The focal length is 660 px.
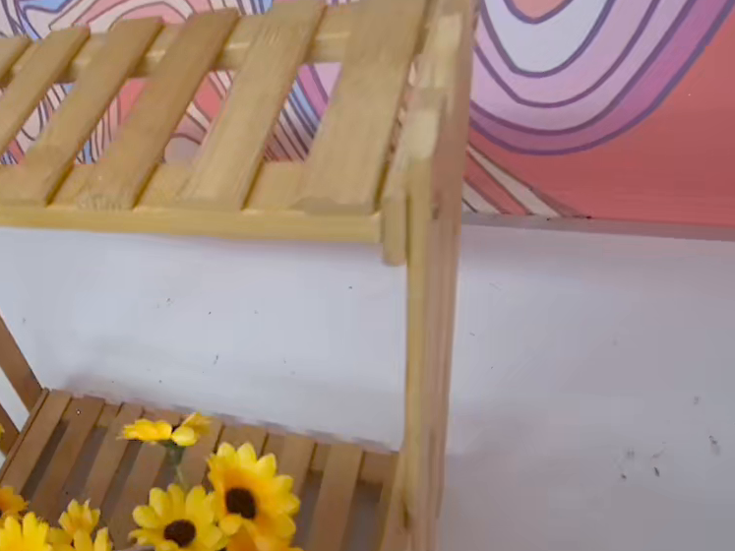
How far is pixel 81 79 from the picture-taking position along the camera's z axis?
9.22 inches

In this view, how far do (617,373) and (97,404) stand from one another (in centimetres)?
34.6

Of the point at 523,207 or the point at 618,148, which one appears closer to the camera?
the point at 618,148

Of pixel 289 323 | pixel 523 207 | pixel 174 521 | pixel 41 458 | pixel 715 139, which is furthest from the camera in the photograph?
pixel 523 207

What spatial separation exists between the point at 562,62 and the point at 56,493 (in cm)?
45.5

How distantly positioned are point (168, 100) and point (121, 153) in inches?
1.03

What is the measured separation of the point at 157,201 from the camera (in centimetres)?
18.4

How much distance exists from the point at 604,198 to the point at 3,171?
1.642ft

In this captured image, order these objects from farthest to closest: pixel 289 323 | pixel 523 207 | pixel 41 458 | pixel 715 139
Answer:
pixel 523 207
pixel 715 139
pixel 289 323
pixel 41 458

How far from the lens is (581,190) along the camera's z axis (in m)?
0.61

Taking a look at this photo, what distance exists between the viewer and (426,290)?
0.19 m

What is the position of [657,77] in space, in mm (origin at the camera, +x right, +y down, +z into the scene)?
(179, -120, 553)

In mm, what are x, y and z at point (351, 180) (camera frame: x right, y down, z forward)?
(-6, -22, 176)

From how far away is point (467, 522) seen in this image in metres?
0.42

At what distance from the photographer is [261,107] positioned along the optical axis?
204 millimetres

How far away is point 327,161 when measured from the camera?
182 millimetres

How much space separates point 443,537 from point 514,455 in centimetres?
6.9

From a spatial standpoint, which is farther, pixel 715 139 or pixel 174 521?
pixel 715 139

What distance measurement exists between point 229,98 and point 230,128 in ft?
0.05

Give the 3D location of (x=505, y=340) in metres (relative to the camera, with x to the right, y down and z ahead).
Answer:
(0.086, 0.044, 0.513)

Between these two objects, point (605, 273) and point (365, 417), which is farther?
point (605, 273)

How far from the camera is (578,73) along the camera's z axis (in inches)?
21.98

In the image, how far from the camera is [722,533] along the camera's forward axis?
1.367ft
